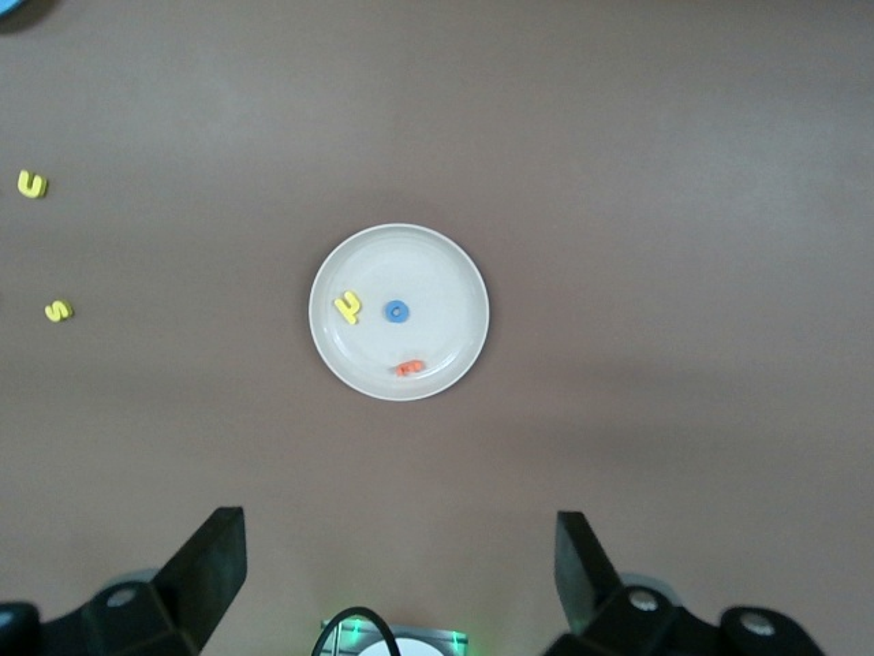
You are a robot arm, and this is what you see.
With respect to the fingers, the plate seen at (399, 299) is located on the left.
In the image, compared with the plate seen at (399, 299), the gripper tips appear lower.
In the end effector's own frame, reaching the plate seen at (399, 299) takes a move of 31 mm left, 43 mm up and 443 mm forward.
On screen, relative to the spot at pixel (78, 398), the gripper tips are lower.
